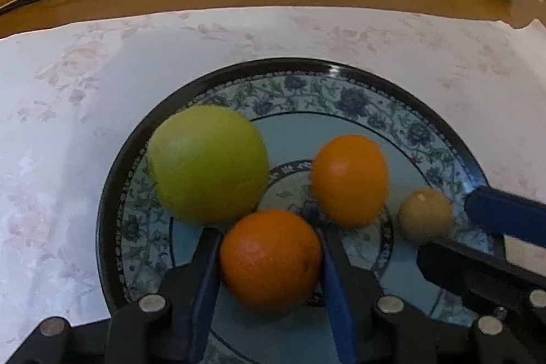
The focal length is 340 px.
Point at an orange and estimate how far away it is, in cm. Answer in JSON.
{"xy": [271, 259], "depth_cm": 9.8}
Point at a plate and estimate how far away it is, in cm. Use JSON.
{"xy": [390, 90], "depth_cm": 17.3}
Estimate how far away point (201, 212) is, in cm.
11.1
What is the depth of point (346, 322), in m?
0.07
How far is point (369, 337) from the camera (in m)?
0.07
